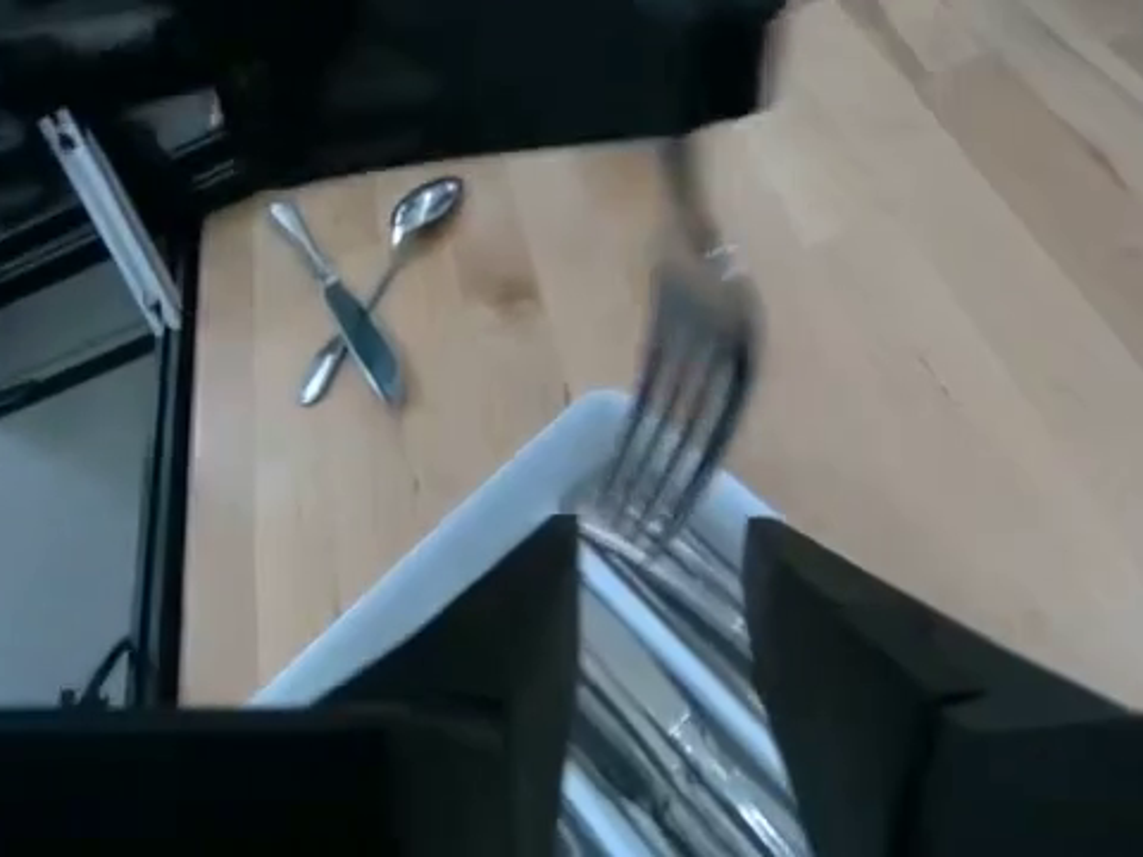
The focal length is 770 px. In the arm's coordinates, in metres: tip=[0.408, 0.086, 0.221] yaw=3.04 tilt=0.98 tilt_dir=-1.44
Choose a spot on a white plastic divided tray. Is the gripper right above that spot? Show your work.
White plastic divided tray: at (556, 463)
Spot straight below the gripper: (822, 787)
Offset right in the picture ≈ -0.092 m
Offset up in the picture ≈ 0.132 m
Picture right, in the arm's axes = (cos(yaw), sin(yaw)) = (cos(3.04), sin(3.04)) = (-0.995, 0.101)
Picture up, in the arm's axes = (-sin(yaw), cos(yaw)) = (-0.101, -0.995)
Move = offset right × picture right + offset up × picture up = -0.092 × (-0.995, 0.101) + 0.132 × (-0.101, -0.995) = (0.078, -0.141) m
Target = tip + move = (0.408, 0.086) + (0.078, -0.141) = (0.486, -0.055) m
Distance to move = √(0.078² + (-0.141)²) = 0.161 m
Lined up (within 0.02 m)? 0.161 ≥ 0.02, so no
